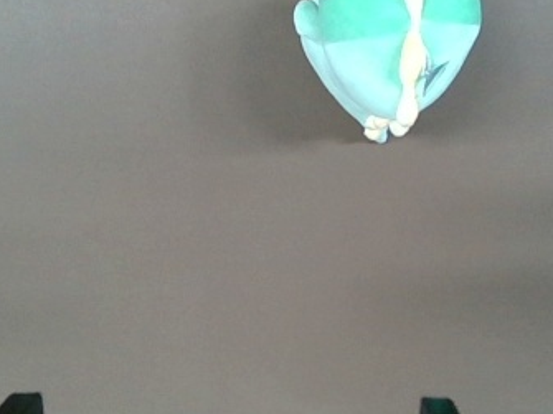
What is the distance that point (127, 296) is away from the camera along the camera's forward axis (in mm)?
607

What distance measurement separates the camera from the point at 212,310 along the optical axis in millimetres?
608

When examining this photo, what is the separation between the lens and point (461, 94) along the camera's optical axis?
0.558 metres

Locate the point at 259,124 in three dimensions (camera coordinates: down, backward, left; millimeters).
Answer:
(-74, -568, 15)

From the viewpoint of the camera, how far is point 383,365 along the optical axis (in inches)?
24.22

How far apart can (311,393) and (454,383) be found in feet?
0.453

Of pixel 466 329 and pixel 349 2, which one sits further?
pixel 466 329

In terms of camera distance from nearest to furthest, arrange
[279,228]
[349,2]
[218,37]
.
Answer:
1. [349,2]
2. [218,37]
3. [279,228]

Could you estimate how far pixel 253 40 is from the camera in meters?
0.552

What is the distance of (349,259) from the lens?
59.3cm

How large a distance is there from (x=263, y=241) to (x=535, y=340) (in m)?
0.274

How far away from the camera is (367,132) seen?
1.799ft

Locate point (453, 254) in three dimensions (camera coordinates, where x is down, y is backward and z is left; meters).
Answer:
(0.044, -0.589, -0.163)

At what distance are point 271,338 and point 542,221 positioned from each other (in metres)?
0.273

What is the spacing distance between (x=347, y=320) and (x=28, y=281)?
30.3 centimetres

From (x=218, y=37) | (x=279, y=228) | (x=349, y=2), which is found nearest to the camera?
(x=349, y=2)

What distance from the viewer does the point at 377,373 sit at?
2.025ft

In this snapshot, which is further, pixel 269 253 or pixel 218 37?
pixel 269 253

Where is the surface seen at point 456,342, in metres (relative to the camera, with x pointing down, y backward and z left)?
(0.128, -0.608, -0.170)

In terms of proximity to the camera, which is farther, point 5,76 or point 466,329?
point 466,329

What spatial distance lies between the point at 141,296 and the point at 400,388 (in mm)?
263

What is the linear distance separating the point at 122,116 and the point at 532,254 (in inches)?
15.49

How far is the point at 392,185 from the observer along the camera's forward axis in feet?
1.893
